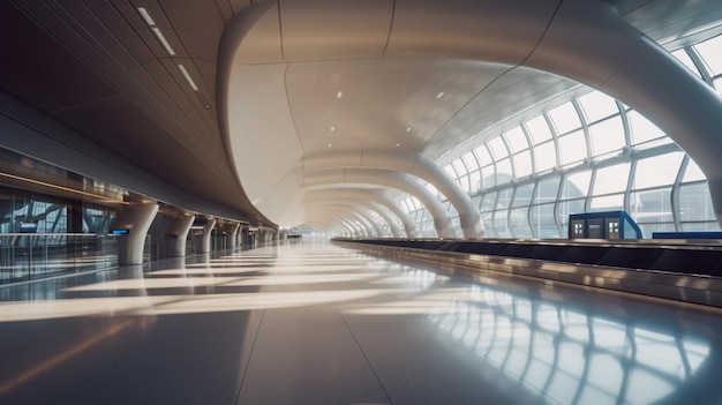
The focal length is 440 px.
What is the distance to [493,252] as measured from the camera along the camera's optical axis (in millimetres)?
15250

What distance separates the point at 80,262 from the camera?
14242mm

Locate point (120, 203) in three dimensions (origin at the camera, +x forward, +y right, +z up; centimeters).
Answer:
(2019, -1116, -5)

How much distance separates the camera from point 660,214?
17.6 metres

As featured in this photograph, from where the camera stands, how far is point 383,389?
2789 millimetres

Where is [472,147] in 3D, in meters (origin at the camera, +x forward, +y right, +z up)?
(29.81, 7.62, 3.79)

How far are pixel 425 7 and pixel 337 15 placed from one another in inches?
80.0

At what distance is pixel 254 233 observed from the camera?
66438 millimetres

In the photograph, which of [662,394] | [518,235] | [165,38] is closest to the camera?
[662,394]

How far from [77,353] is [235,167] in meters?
10.8

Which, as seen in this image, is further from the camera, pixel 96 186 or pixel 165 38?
pixel 96 186

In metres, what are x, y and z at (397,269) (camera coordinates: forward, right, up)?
(13.71, 1.14, -2.11)

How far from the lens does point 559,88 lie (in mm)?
17953

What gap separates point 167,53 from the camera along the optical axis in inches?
269

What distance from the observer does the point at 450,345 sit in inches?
153

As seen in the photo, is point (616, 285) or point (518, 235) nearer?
point (616, 285)

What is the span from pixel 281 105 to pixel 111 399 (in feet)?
45.2

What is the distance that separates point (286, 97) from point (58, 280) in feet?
28.9

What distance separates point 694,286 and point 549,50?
806cm

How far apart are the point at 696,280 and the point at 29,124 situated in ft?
36.2

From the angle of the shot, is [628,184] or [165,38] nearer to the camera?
[165,38]

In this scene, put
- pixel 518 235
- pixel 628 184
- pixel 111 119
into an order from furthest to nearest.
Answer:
1. pixel 518 235
2. pixel 628 184
3. pixel 111 119

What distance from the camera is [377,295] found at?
740 cm
